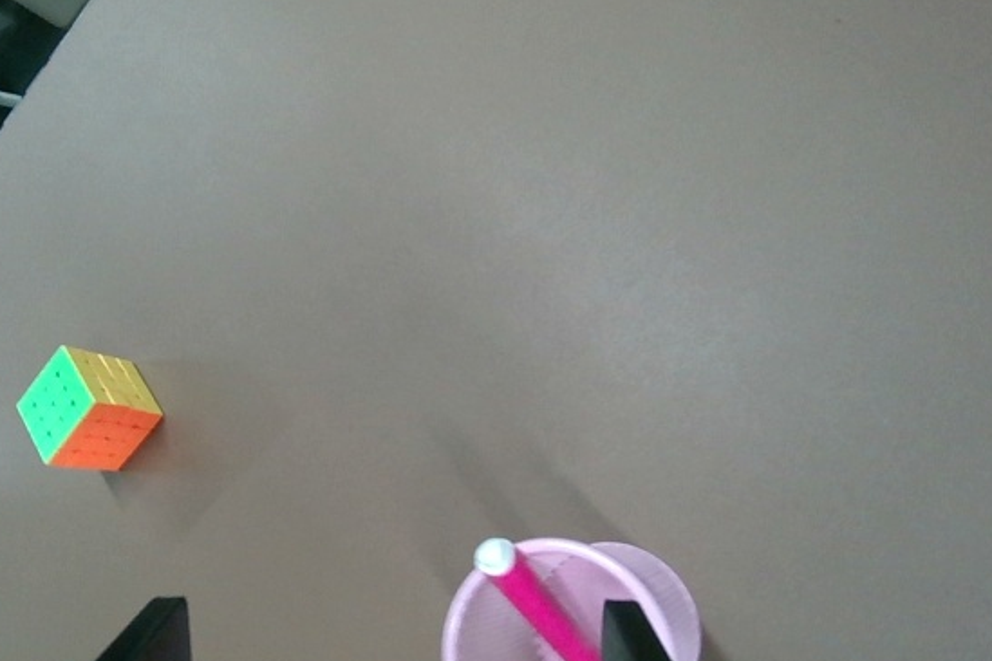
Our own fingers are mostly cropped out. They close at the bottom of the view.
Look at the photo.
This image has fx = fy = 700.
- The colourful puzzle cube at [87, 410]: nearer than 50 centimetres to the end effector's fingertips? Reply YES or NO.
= YES
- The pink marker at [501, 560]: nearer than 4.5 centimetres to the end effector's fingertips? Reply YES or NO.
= NO
